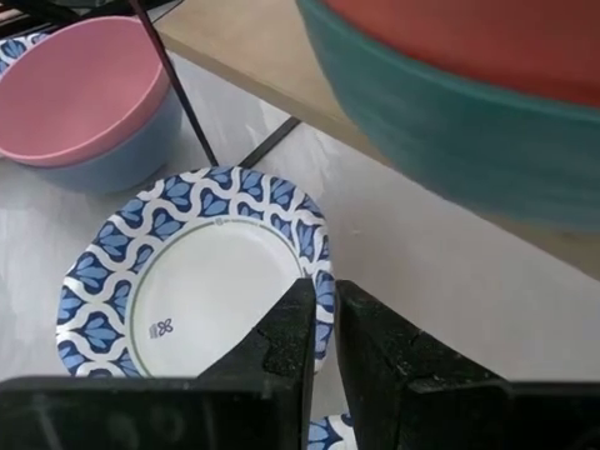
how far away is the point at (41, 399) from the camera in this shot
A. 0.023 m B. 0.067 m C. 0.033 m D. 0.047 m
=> C
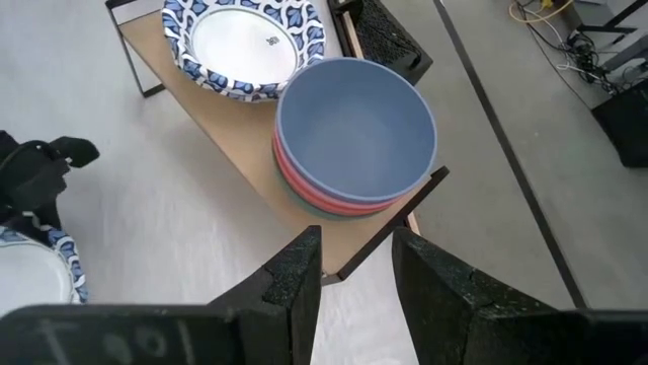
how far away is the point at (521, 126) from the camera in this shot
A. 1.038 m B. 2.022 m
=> B
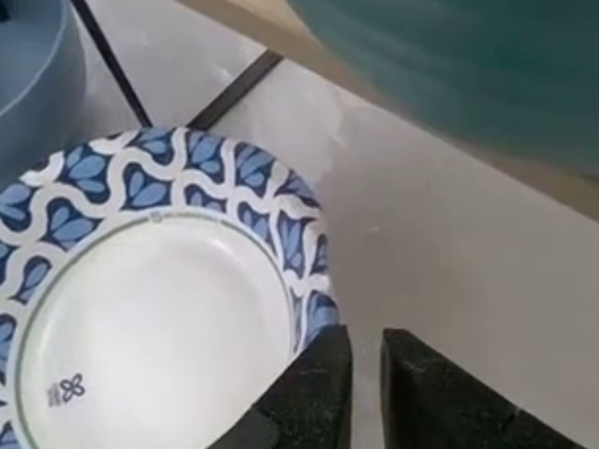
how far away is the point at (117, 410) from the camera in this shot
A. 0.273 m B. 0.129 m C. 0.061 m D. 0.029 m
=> A
